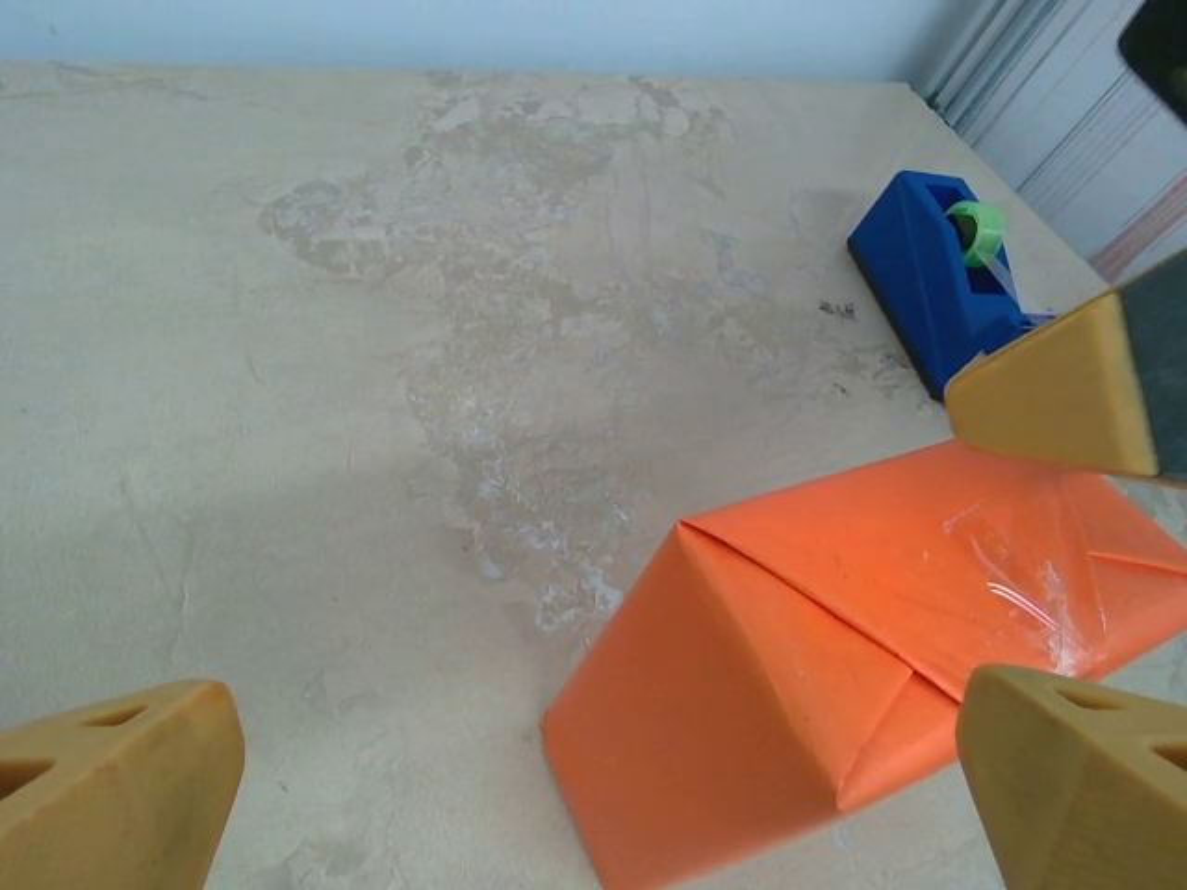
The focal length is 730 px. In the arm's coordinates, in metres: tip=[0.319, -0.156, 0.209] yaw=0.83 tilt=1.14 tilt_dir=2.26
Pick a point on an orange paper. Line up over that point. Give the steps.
Orange paper: pixel (776, 675)
Spot straight below the gripper: (426, 880)
Error right in the picture: about 0.052 m
Error up in the picture: about 0.023 m
Picture right, in the arm's axes = (cos(yaw), sin(yaw)) = (cos(0.83), sin(0.83)) = (0.675, 0.738)
Picture up, in the arm's axes = (-sin(yaw), cos(yaw)) = (-0.738, 0.675)
Move = error right * picture right + error up * picture up = 0.052 * (0.675, 0.738) + 0.023 * (-0.738, 0.675) = (0.018, 0.054) m
Target = tip + move = (0.319, -0.156) + (0.018, 0.054) = (0.337, -0.102) m
Length of the move = sqrt(0.018^2 + 0.054^2) = 0.057 m
Lined up to begin with (within 0.02 m)? 0.057 >= 0.02, so no
